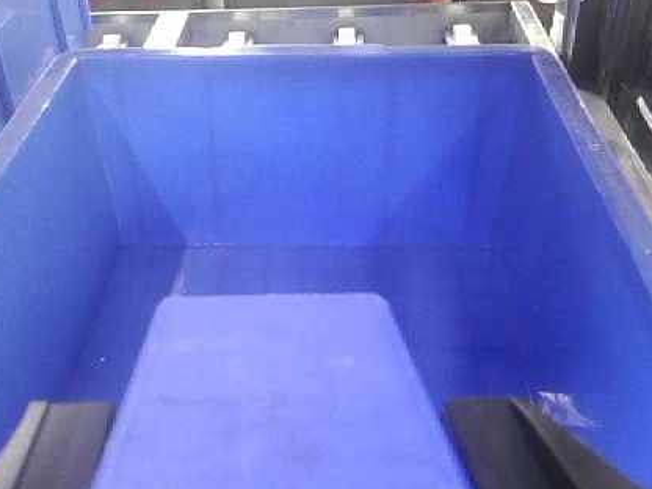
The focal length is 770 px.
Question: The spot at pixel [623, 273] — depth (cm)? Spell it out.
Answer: thirty-eight centimetres

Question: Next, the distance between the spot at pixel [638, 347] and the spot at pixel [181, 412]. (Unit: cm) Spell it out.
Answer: thirty-one centimetres

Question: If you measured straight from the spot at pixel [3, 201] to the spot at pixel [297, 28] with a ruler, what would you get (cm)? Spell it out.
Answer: sixty-nine centimetres

